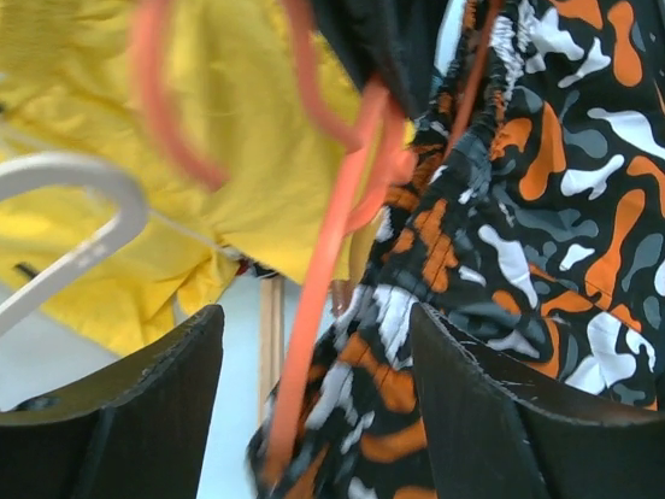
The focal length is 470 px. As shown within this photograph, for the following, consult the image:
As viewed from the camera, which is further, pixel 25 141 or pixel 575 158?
pixel 25 141

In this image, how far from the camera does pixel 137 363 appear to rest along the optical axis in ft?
0.308

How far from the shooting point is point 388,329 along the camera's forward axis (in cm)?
19.8

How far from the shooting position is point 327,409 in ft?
0.617

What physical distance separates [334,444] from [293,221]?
14.18 inches

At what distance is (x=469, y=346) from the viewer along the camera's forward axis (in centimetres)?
10.5

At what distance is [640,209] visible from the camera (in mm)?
266

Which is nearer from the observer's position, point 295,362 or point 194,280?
point 295,362

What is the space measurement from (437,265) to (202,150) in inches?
11.34

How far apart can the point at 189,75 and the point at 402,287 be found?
248mm

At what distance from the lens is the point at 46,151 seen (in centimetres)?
39.8

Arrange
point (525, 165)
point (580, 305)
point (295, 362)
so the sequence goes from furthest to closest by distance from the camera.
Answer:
point (580, 305), point (525, 165), point (295, 362)

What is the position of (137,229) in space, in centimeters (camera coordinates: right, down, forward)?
(-10.9, -1.1, 25.7)

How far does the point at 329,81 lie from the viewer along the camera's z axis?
1.376 feet

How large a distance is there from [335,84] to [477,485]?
15.16 inches

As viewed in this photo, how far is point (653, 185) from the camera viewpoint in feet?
0.864

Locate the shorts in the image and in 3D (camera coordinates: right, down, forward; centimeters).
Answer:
(511, 209), at (9.6, -2.2, 25.5)

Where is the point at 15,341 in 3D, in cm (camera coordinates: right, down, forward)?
(-40.7, 11.8, 57.9)
